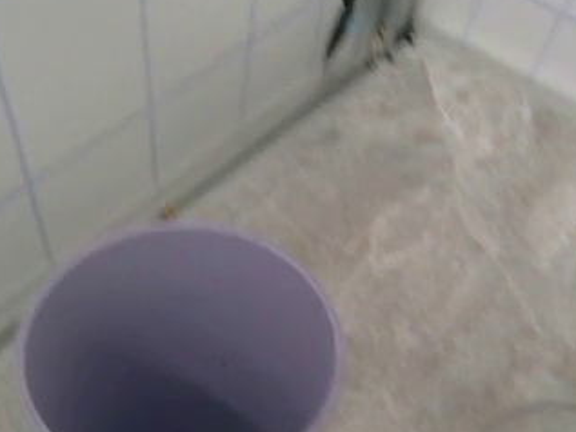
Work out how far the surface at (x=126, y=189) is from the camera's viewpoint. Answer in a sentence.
The surface at (x=126, y=189) is at a depth of 17.0 inches.
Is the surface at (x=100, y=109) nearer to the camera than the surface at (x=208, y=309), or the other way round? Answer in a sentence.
Looking at the surface at (x=208, y=309) and the surface at (x=100, y=109), what sits nearer the lens is the surface at (x=208, y=309).
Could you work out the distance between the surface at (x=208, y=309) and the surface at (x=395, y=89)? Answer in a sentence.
Going straight from the surface at (x=208, y=309) to the surface at (x=395, y=89) covers 11.4 inches.
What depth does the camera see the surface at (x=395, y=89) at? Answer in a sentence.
From the viewpoint of this photo, the surface at (x=395, y=89) is 19.1 inches away.
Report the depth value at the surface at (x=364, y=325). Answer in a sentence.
The distance between the lens and the surface at (x=364, y=325) is 14.0 inches.
